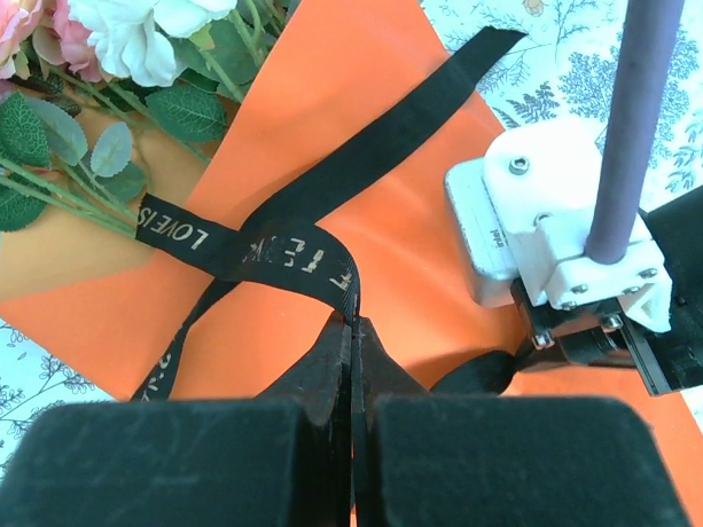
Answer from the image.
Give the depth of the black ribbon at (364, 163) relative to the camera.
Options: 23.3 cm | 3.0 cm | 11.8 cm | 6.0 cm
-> 23.3 cm
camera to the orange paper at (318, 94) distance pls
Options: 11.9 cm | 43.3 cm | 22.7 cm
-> 22.7 cm
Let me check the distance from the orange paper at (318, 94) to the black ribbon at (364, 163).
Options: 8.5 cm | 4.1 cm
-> 4.1 cm
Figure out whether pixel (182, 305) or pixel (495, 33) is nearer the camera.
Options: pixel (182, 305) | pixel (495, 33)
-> pixel (182, 305)
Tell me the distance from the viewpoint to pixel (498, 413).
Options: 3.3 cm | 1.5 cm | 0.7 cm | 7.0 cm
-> 3.3 cm
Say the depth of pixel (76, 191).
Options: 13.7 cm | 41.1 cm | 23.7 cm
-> 23.7 cm
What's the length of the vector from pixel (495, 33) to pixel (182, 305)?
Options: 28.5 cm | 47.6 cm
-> 28.5 cm
